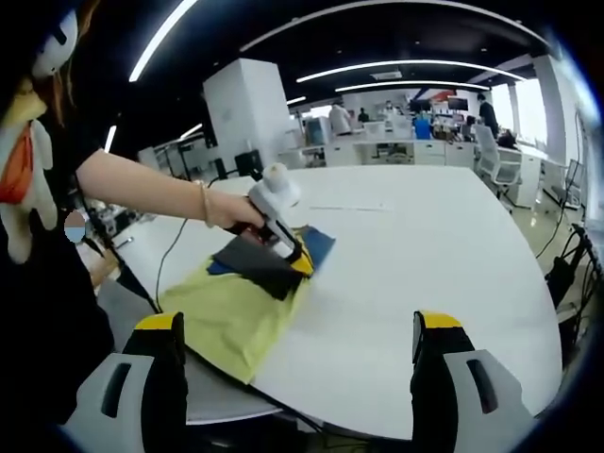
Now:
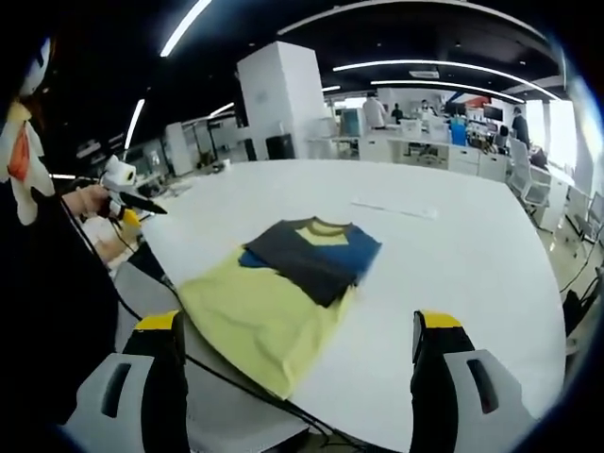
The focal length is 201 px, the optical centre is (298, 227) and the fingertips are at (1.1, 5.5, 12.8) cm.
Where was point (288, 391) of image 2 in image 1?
[249, 375]
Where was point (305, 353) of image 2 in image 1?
[264, 343]
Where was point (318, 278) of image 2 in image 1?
[277, 277]
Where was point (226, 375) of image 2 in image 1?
[197, 368]
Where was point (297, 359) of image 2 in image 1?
[257, 348]
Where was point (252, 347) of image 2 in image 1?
[219, 342]
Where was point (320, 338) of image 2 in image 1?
[277, 328]
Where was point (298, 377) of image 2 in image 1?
[258, 363]
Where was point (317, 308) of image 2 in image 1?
[275, 302]
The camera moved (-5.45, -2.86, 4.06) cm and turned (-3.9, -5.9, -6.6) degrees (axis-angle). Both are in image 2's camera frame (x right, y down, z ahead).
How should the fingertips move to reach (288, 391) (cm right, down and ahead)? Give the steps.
Same point in image 1: (249, 375)
Lens distortion: too large to triangulate
Estimated depth ≈ 19.7 cm
Right of the camera ≈ -1.3 cm
Down from the camera ≈ 21.6 cm
From the fingertips = (right, down, depth) - fingertips = (-1.3, 21.6, 19.7) - (1.1, 5.5, 12.8) = (-2.4, 16.1, 6.9) cm
Between the fingers? no
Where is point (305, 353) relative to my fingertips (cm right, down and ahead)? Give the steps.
Same point in image 1: (264, 343)
Lens distortion: too large to triangulate
Estimated depth ≈ 25.1 cm
Right of the camera ≈ 1.1 cm
Down from the camera ≈ 18.5 cm
From the fingertips = (right, down, depth) - fingertips = (1.1, 18.5, 25.1) - (1.1, 5.5, 12.8) = (0.0, 13.0, 12.3) cm
Between the fingers? no
